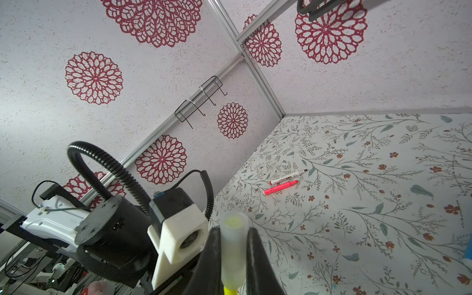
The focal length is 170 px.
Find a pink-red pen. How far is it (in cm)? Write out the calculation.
Position in the image: (287, 184)
Opposite edges: (264, 193), (298, 181)
Span in pixels = sqrt((298 - 264)^2 + (193 - 181)^2) = 36 px
True span: about 11.7 cm
Depth = focal length * true span / span in pixels = 170 * 11.7 / 36 = 55.2 cm
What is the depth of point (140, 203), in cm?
15.4
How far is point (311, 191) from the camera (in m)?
0.47
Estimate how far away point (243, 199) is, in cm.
62.4
